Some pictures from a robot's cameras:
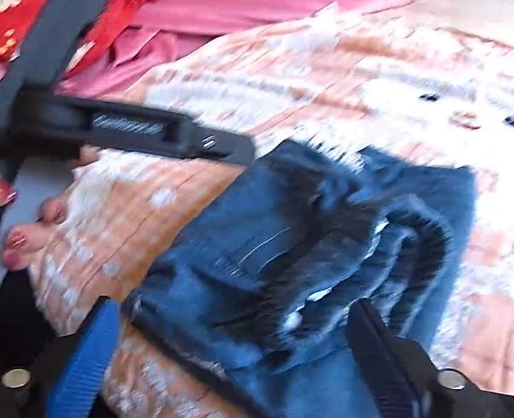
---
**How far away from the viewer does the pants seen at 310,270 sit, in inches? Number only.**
7

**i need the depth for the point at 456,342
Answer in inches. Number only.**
8

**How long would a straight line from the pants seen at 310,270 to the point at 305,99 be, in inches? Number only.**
12

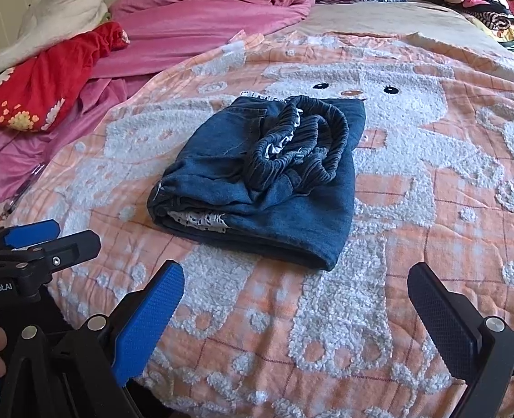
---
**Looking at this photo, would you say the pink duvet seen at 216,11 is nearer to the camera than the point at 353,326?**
Nope

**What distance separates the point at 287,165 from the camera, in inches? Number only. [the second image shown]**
9

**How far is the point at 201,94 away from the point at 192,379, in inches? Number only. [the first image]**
16

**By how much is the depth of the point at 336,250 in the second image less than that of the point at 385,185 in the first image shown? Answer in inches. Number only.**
3

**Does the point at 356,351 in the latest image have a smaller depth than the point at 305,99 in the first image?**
Yep

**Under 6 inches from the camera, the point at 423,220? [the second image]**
Nope

